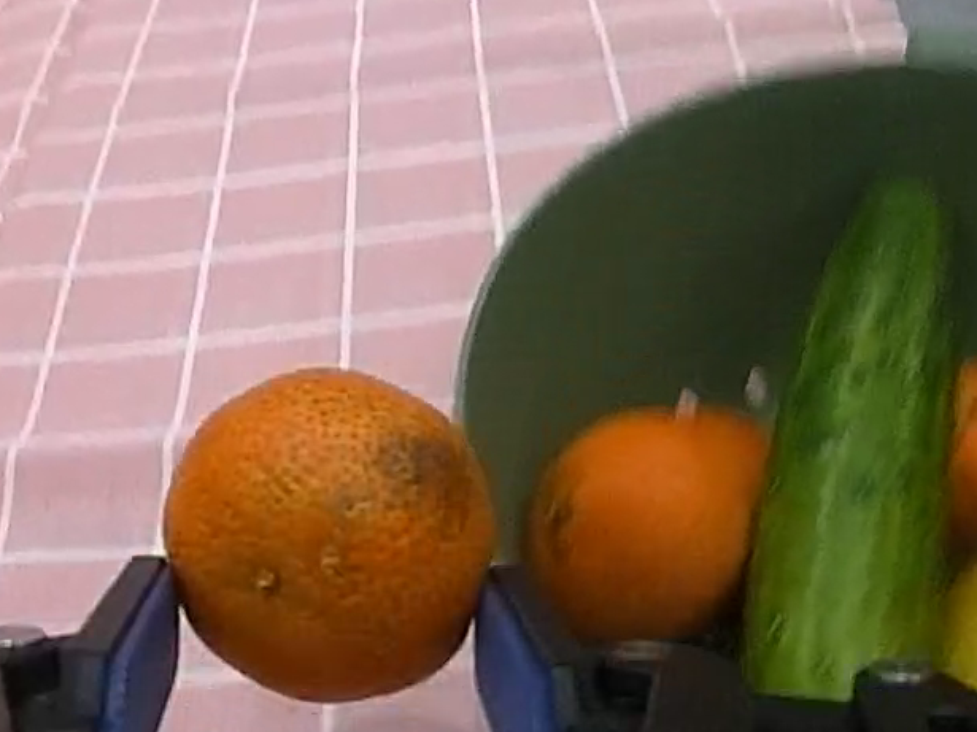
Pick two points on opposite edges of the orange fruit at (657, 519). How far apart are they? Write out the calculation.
Physical size ~ 4.1 cm
Edges: (533, 492), (752, 540)
Size in pixels = sqrt((752 - 533)**2 + (540 - 492)**2) = 224 px
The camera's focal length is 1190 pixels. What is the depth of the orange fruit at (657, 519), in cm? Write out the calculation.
Depth = focal length * physical size / size in pixels = 1190 * 4.1 / 224 = 21.8 cm
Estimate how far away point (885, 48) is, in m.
0.389
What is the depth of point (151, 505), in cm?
31.0
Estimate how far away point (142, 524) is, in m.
0.305
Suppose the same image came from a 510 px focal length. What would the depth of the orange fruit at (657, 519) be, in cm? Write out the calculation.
Depth = focal length * physical size / size in pixels = 510 * 4.1 / 224 = 9.3 cm
